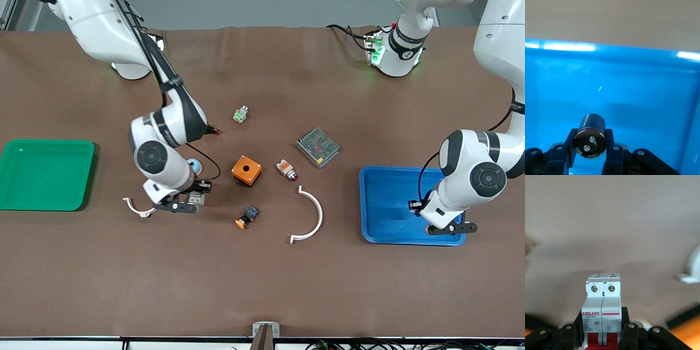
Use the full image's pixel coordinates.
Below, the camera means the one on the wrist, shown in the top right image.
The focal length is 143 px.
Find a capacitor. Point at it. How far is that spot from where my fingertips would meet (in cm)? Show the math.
Where the fingertips would meet: at (591, 142), depth ≈ 16.4 cm
Capacitor: at (591, 127), depth ≈ 13.3 cm
Forward = object depth − fingertip depth = 13.3 − 16.4 = -3.1 cm
Right of the fingertips ≈ 0.3 cm
Down from the fingertips ≈ -2.6 cm
Straight-line distance = √(forward² + right² + down²) = √((-3.1)² + 0.3² + (-2.6)²) = 4.1 cm
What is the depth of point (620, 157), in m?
0.103
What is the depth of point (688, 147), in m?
0.232
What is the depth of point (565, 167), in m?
0.092
